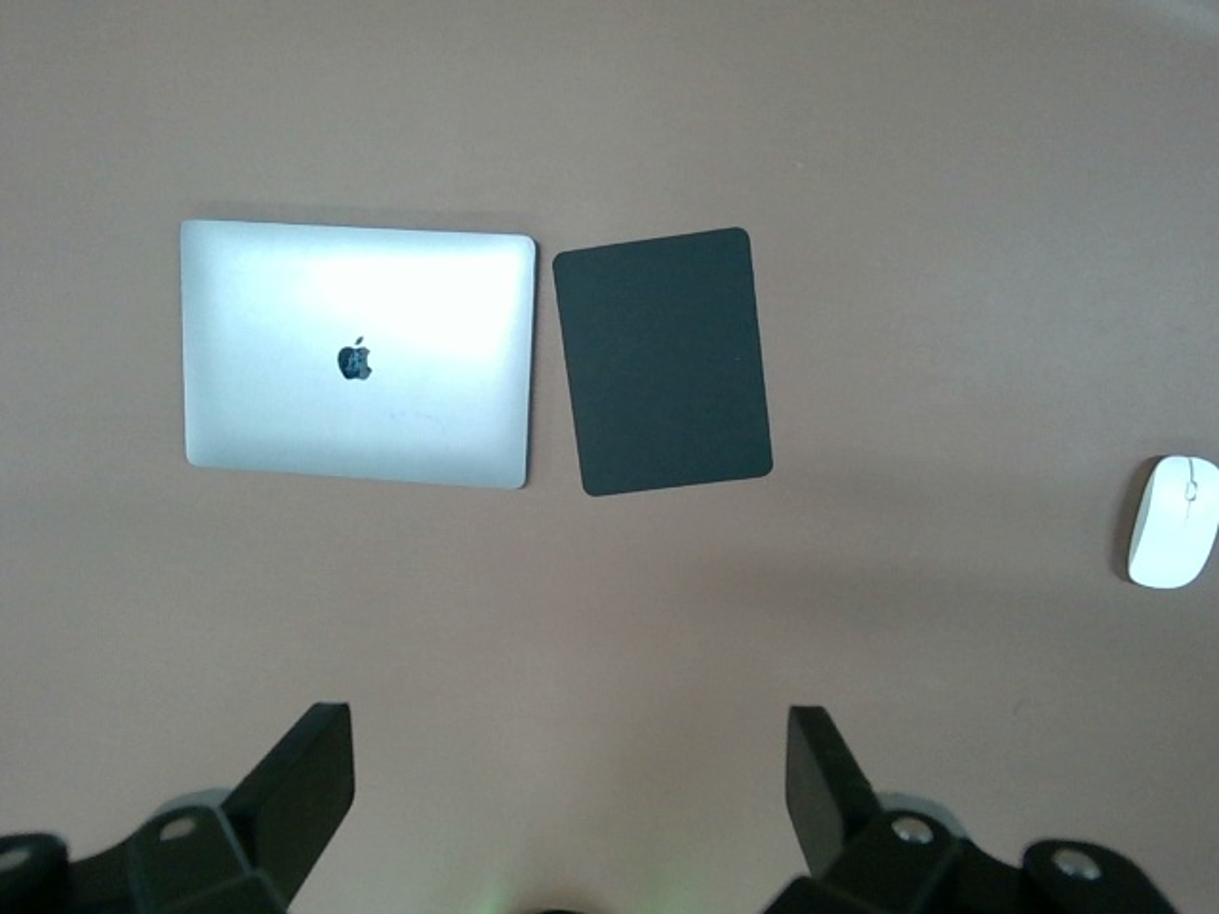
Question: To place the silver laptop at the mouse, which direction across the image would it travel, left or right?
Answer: Right

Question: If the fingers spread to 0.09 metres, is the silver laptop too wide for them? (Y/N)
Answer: Y

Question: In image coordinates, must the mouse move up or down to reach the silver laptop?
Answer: Up

